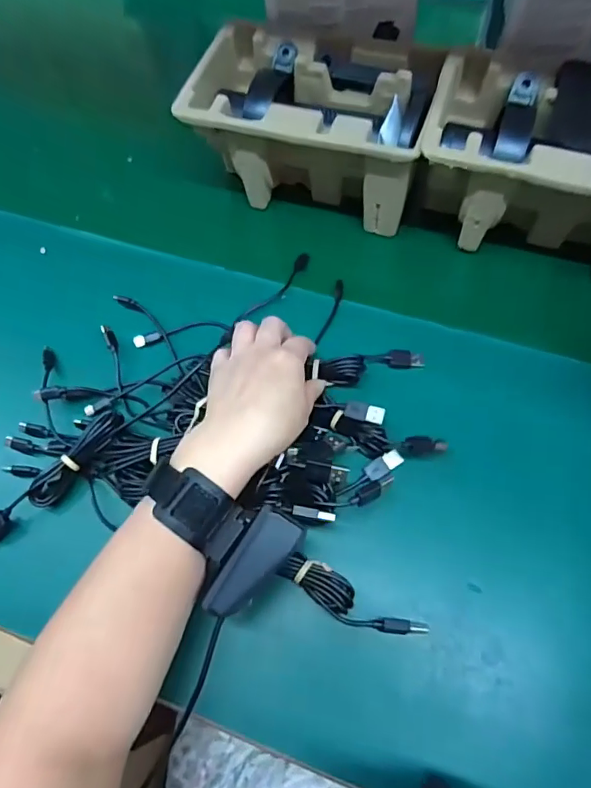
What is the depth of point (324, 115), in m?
0.437
